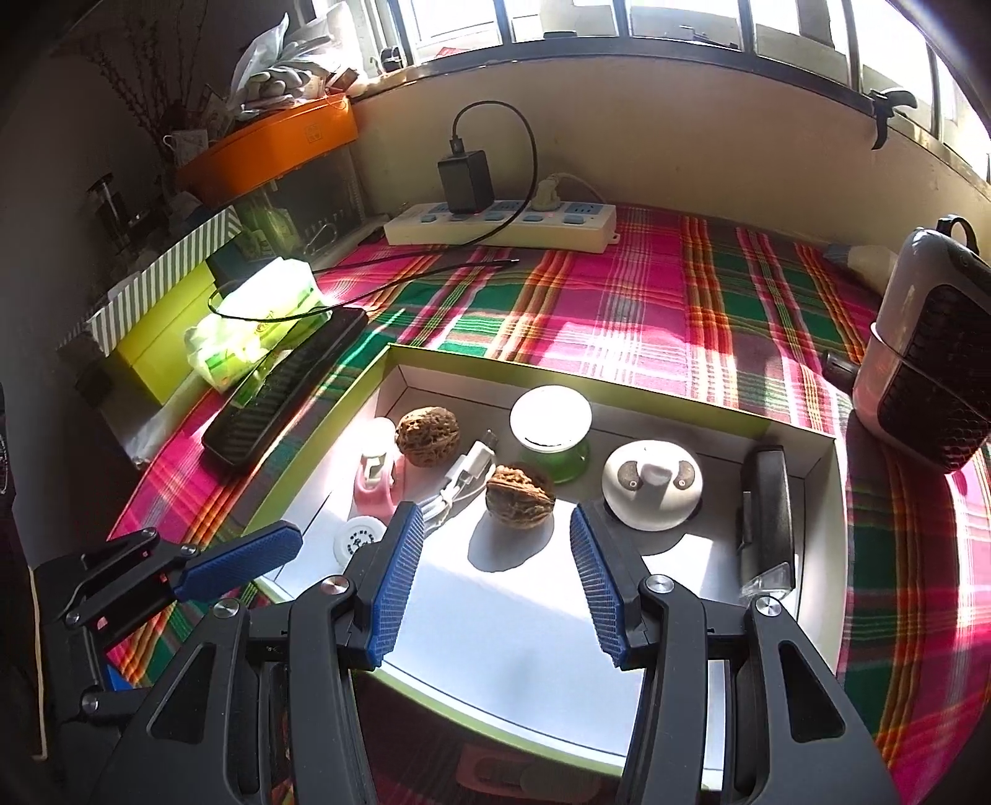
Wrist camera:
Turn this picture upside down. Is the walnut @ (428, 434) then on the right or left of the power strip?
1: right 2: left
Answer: 1: right
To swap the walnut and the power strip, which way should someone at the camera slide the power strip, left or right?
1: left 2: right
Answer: 1: left
